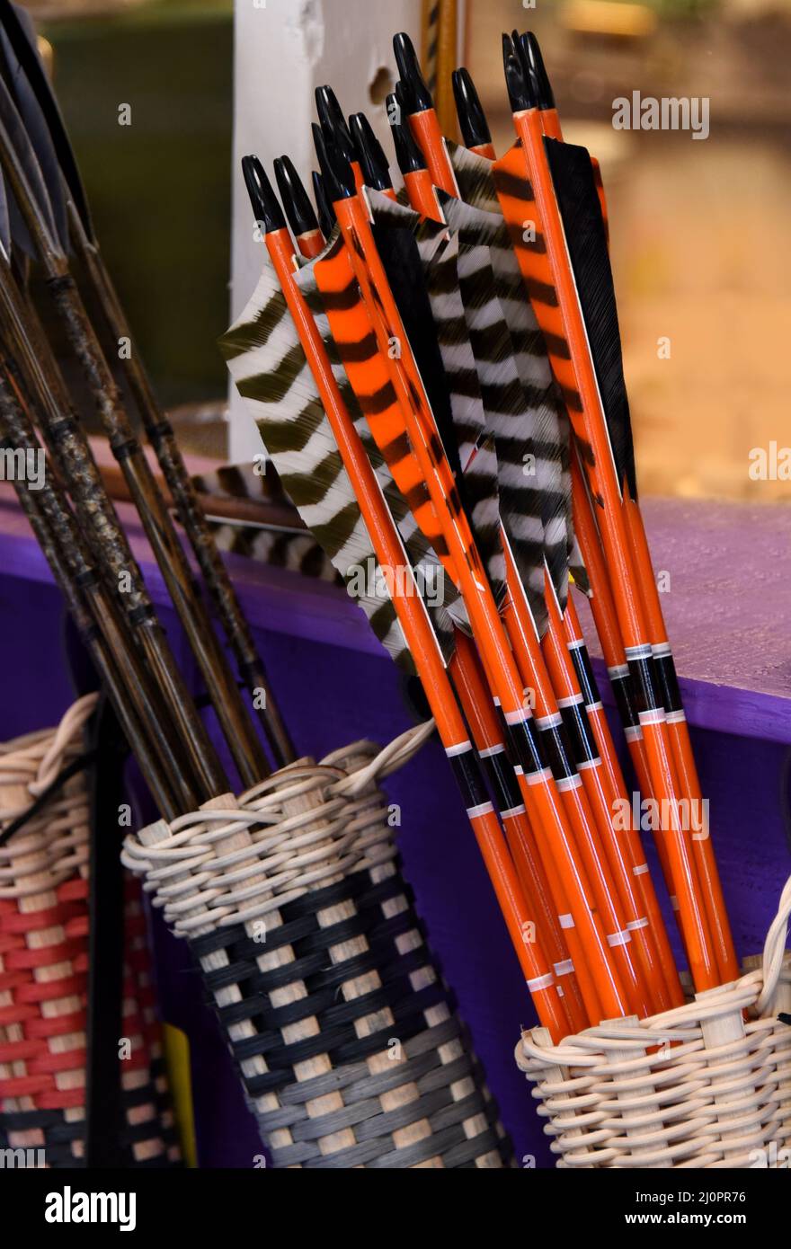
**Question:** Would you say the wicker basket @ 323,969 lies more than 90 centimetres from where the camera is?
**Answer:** No

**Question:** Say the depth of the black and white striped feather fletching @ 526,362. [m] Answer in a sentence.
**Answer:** Seen from the camera, the black and white striped feather fletching @ 526,362 lies at a depth of 0.634 metres.

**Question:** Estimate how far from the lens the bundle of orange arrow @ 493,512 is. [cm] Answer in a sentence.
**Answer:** The bundle of orange arrow @ 493,512 has a depth from the camera of 62.4 centimetres.

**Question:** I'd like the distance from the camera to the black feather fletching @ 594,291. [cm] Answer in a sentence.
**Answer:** Relative to the camera, the black feather fletching @ 594,291 sits at a depth of 62.0 centimetres.

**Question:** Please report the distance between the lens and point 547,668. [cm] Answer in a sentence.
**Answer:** Relative to the camera, point 547,668 sits at a depth of 62.9 centimetres.

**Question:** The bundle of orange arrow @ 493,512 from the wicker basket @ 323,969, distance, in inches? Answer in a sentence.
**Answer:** The real-world distance between the bundle of orange arrow @ 493,512 and the wicker basket @ 323,969 is approximately 6.5 inches.

